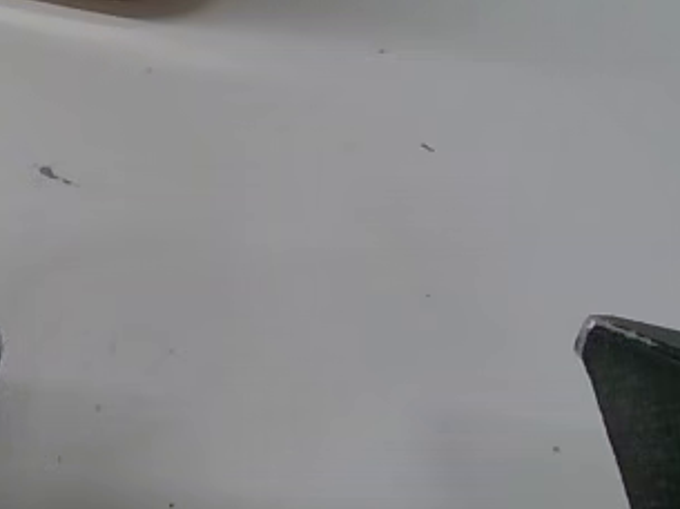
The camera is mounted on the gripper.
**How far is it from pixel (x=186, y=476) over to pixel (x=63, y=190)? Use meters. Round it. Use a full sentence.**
Taking depth into account, pixel (x=186, y=476) and pixel (x=63, y=190) are 0.05 m apart.

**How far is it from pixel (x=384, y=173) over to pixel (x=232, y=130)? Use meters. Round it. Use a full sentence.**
Taking depth into account, pixel (x=384, y=173) and pixel (x=232, y=130) are 0.03 m apart.

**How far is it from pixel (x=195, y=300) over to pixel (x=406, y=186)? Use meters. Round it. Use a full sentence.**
Taking depth into account, pixel (x=195, y=300) and pixel (x=406, y=186) are 0.05 m apart.

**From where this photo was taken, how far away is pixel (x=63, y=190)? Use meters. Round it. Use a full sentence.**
The depth of pixel (x=63, y=190) is 0.14 m.

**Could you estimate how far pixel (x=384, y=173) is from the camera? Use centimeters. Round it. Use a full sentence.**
From the lens, pixel (x=384, y=173) is about 18 cm away.

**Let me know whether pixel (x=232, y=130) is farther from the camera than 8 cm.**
yes

